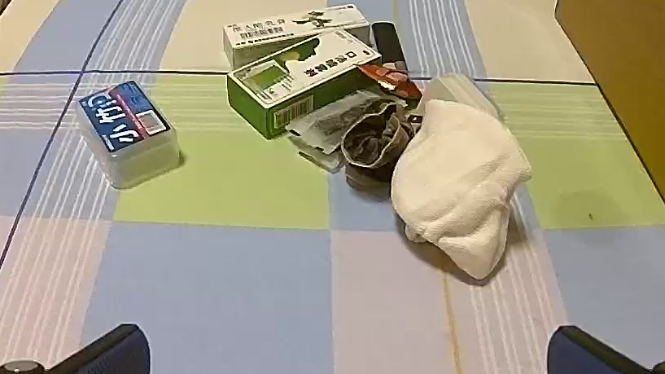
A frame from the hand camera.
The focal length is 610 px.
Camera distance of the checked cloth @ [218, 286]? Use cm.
36 centimeters
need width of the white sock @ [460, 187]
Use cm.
8 centimeters
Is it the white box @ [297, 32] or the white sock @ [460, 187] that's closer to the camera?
the white sock
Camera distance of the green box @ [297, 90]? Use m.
0.46 meters
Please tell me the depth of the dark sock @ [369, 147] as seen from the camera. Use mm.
413 millimeters
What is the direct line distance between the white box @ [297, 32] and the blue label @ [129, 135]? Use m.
0.18 meters
